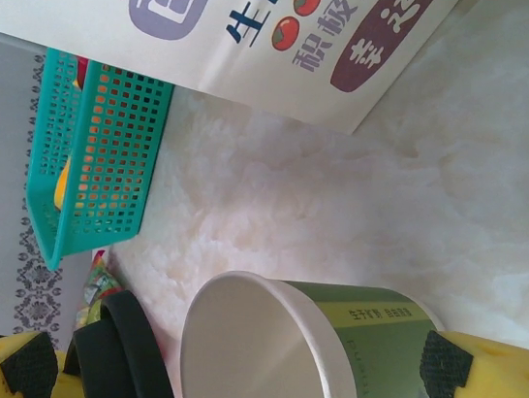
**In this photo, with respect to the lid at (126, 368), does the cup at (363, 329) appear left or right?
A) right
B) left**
A

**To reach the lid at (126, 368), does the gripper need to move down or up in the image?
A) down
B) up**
A

